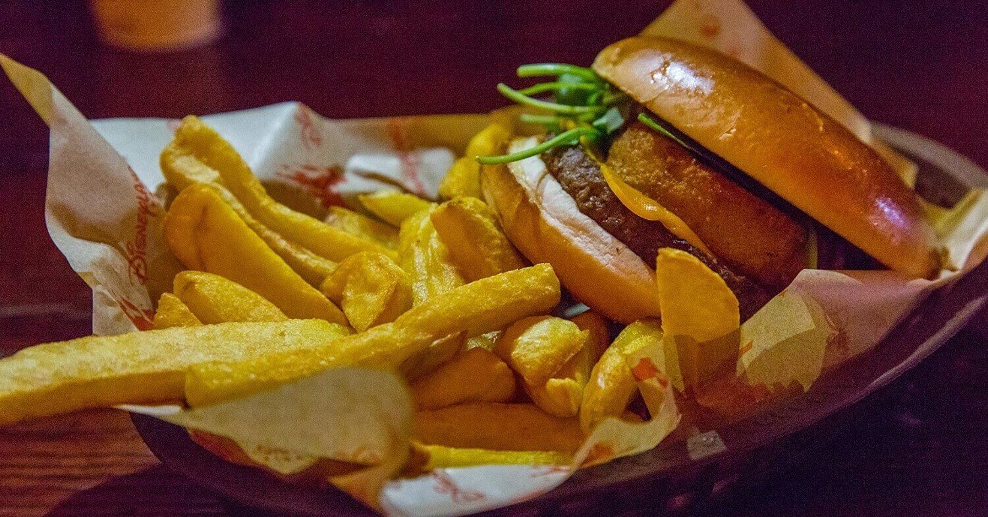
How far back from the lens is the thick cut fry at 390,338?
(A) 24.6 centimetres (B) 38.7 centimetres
A
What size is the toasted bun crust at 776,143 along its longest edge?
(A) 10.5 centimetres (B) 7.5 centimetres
A
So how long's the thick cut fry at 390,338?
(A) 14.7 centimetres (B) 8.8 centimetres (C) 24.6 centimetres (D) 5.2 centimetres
B
